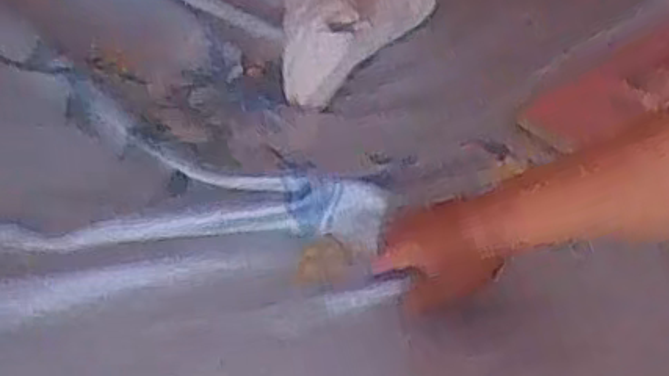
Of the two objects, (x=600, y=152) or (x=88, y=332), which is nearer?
(x=600, y=152)

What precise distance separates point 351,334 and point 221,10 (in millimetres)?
480

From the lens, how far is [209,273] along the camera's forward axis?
2.334 feet

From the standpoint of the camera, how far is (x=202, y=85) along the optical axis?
0.882 metres

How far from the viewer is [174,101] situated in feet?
2.847

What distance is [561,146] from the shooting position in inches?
31.28

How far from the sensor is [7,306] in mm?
685

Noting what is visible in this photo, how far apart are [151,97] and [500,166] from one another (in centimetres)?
34.7

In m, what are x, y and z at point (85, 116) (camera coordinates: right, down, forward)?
(-0.245, -0.070, 0.856)

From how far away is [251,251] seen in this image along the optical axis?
723 millimetres

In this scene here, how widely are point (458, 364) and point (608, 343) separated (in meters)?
0.110

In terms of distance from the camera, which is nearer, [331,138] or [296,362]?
[296,362]

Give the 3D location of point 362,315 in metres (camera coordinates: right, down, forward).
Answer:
(0.022, 0.098, 0.681)

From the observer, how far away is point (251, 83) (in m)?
0.875

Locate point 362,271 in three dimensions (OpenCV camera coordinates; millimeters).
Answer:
(22, 67, 703)

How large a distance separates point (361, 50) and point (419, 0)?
129 millimetres

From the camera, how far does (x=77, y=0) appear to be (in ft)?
3.458

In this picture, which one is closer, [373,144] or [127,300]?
[127,300]

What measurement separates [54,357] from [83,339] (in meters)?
0.025

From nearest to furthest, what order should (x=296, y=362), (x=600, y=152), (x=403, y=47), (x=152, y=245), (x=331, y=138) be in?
1. (x=600, y=152)
2. (x=296, y=362)
3. (x=152, y=245)
4. (x=331, y=138)
5. (x=403, y=47)

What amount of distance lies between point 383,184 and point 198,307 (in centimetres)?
18.5

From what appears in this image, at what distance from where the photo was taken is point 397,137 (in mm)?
844

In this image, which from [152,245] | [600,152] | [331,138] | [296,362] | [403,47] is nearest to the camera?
[600,152]
